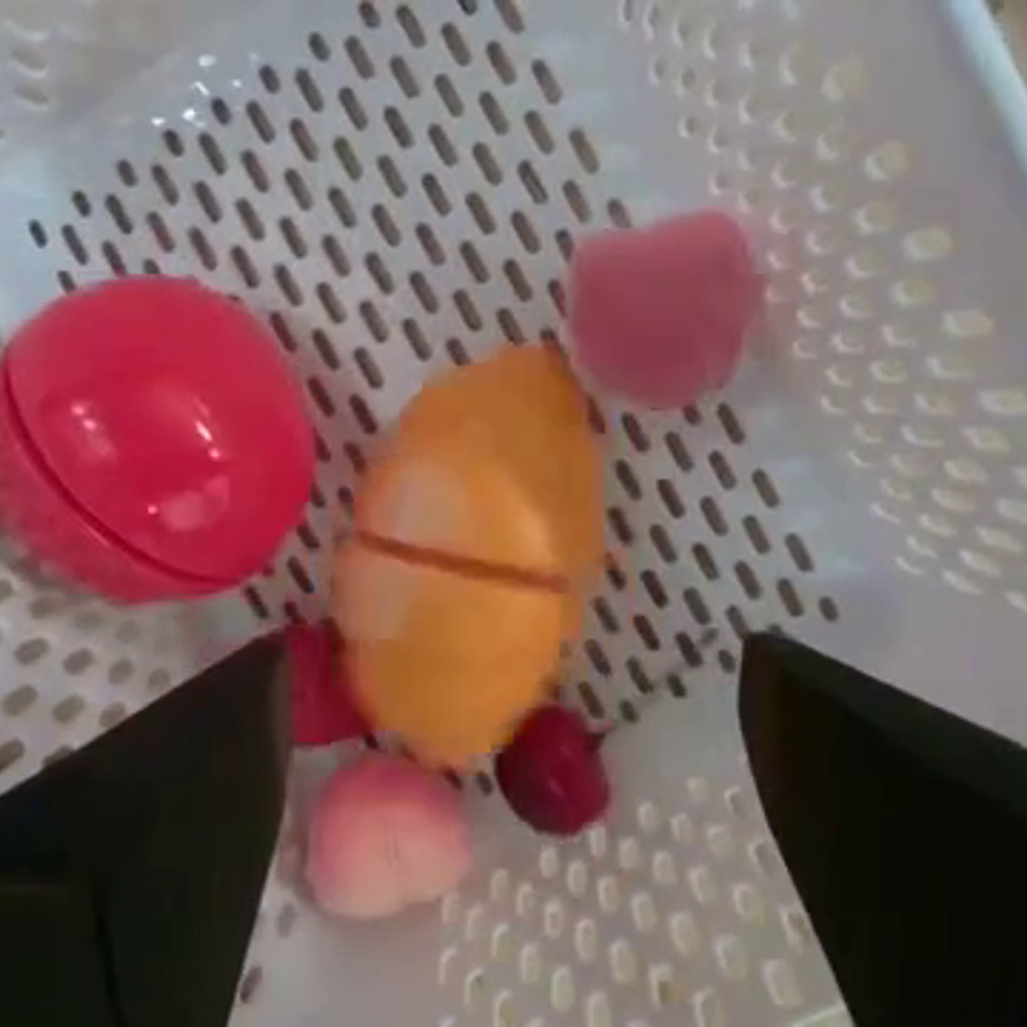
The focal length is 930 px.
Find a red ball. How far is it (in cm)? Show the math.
Location: (132, 437)
Opposite edges: (106, 284), (179, 598)
Apparent size = sqrt((179 - 106)^2 + (598 - 284)^2) = 322 px
Actual size ≈ 4.9 cm
Distance from the camera = focal length * actual size / apparent size = 930 * 4.9 / 322 = 14.2 cm
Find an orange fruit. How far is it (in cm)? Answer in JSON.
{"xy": [472, 557], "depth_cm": 14.8}
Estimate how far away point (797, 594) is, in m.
0.18
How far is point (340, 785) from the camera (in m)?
0.17
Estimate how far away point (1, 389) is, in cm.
13.5
